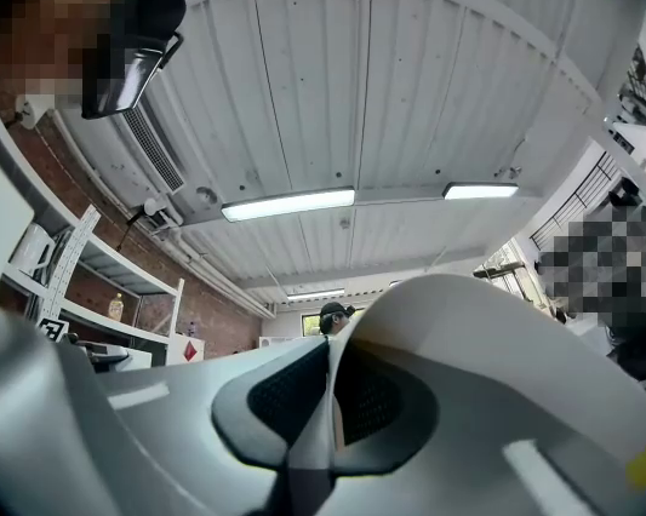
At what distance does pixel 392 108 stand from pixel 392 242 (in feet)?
6.995

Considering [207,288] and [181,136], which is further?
[207,288]

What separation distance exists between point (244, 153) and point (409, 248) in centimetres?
302.1

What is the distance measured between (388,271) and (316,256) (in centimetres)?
151.9

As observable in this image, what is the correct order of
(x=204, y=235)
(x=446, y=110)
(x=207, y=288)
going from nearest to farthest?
(x=446, y=110) → (x=204, y=235) → (x=207, y=288)

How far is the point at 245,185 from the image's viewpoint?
70.23 inches

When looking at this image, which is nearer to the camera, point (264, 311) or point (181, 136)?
point (181, 136)

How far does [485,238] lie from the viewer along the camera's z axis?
123.96 inches

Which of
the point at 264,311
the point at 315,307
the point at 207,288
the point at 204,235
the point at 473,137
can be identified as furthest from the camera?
the point at 315,307

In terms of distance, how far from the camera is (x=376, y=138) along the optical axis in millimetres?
1467

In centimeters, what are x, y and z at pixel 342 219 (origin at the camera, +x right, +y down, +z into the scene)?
(25.8, -51.4, 241.8)

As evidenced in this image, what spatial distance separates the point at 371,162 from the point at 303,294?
2965 mm

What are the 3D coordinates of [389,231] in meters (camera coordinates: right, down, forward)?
(1.037, -0.406, 2.732)

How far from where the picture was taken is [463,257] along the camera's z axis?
135.61 inches

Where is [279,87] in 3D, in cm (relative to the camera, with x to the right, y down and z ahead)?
(-34.4, -126.2, 105.3)

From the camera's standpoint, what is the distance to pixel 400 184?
1937 mm

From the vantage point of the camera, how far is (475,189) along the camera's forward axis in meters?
1.545

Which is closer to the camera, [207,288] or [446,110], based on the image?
[446,110]

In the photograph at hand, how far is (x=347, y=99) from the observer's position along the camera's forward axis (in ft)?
3.835

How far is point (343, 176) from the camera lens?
71.34 inches

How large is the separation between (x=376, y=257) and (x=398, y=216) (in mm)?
1115

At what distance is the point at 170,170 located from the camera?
1247 millimetres

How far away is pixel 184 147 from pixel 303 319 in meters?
4.564
